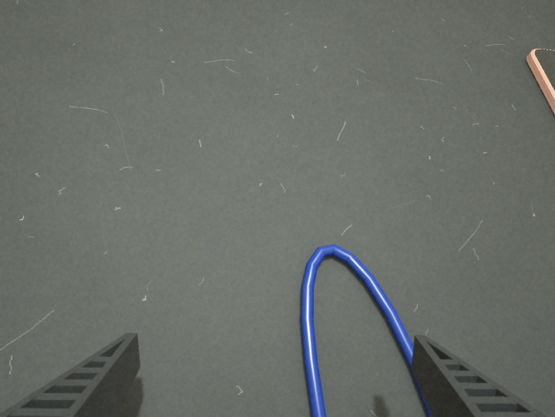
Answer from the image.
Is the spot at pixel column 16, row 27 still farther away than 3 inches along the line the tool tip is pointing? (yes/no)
yes
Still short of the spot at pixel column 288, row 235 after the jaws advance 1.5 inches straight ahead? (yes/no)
yes
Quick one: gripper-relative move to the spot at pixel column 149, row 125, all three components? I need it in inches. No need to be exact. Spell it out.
left three inches, then up three inches, then forward four inches
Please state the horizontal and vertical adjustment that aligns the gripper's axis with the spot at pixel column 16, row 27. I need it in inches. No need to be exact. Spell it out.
left six inches, then up five inches
